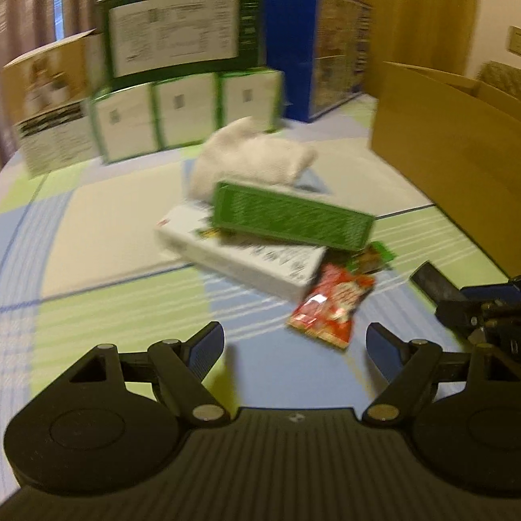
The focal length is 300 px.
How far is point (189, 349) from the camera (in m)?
0.104
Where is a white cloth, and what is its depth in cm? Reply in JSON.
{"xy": [240, 152], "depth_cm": 23.5}
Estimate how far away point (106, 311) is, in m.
0.183
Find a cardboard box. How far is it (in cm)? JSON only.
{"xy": [283, 270], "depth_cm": 19.2}
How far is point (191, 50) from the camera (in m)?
0.282
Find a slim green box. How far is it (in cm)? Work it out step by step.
Pixel: (243, 209)
Endpoints: (288, 240), (296, 196)
Apparent size = sqrt((296 - 288)^2 + (240 - 196)^2) = 45 px
Actual size: about 3.0 cm
Distance from the camera = focal length * actual size / apparent size = 300 * 3.0 / 45 = 20.0 cm
